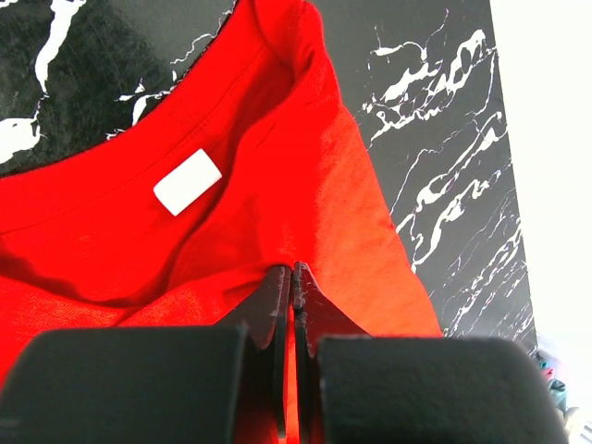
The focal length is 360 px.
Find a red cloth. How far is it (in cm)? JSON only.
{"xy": [95, 254], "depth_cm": 13.8}
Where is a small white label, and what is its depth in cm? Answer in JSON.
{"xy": [196, 175], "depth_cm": 14.8}
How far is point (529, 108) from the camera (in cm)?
27.0
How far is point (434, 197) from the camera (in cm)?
26.8
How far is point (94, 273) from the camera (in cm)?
14.0
